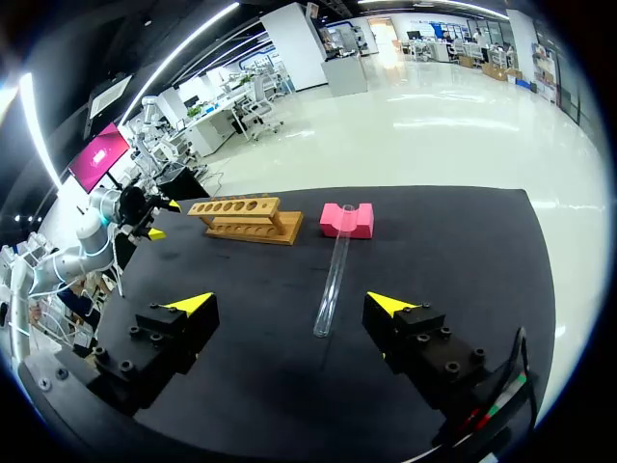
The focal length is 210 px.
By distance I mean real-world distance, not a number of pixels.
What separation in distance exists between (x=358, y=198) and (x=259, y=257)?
21.4cm

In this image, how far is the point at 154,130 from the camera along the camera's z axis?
226.6 cm

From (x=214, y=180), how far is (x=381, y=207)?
2731 millimetres

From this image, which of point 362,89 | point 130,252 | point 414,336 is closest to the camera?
point 414,336

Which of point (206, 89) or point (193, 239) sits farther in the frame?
point (206, 89)

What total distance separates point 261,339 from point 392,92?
12.775 ft

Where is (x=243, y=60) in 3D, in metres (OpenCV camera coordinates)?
(-1.592, -4.988, 4.538)

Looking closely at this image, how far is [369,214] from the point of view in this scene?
28.9cm

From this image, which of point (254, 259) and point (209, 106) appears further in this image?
point (209, 106)

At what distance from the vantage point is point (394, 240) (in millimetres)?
286

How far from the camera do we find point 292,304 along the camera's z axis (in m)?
0.286

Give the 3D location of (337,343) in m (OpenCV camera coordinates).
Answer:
(0.054, 0.152, 0.225)

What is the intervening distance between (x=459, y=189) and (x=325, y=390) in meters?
0.394

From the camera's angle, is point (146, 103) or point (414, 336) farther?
point (146, 103)

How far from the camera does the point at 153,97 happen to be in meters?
1.865

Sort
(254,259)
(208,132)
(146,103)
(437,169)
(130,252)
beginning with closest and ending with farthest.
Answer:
(254,259) → (437,169) → (130,252) → (146,103) → (208,132)

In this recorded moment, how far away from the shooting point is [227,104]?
9.742 feet

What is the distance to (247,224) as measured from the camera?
424 mm

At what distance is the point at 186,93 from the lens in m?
5.058

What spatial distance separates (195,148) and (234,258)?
4063 millimetres

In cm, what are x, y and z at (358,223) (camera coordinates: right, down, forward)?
(9.1, -0.2, 29.0)

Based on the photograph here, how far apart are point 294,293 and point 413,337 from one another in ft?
0.797

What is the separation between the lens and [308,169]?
199.2 centimetres
